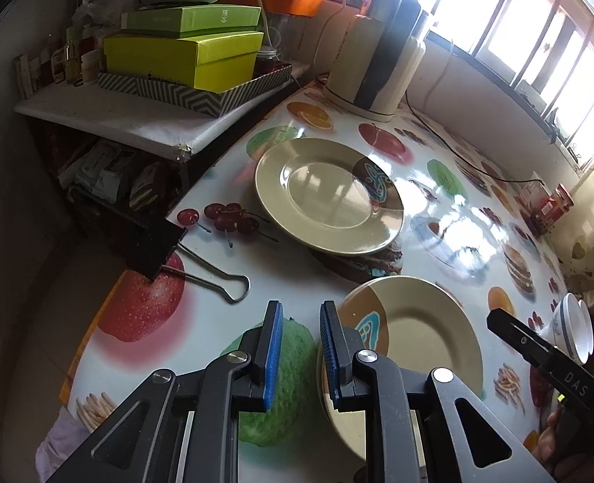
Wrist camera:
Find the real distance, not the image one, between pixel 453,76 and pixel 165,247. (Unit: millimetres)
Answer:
697 millimetres.
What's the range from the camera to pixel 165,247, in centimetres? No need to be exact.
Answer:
17 centimetres.
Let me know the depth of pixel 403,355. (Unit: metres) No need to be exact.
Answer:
0.17 metres.
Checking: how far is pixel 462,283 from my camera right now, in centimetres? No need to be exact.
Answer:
23 centimetres.
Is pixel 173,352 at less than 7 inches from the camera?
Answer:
Yes.
